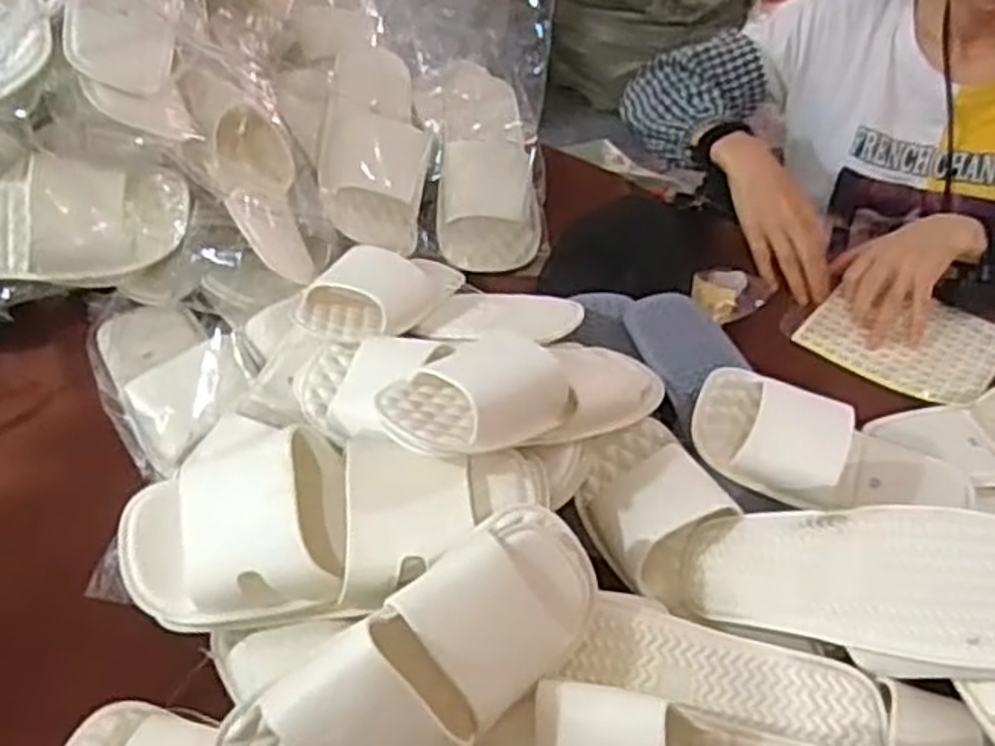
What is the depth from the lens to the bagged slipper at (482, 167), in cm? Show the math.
Edge pixels: (477, 64), (477, 274)
Real size across the line of sight ≈ 22.5 cm
Apparent size = 274 - 64 = 210 px
Focal length ≈ 890 px
Depth = focal length · real size / apparent size = 890 · 22.5 / 210 = 95.4 cm
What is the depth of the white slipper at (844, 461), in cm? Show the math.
Edge pixels: (692, 411), (973, 508)
Real size across the line of sight ≈ 23.3 cm
Apparent size = √((973 - 692)² + (508 - 411)²) = 297 px
Depth = focal length · real size / apparent size = 890 · 23.3 / 297 = 69.8 cm
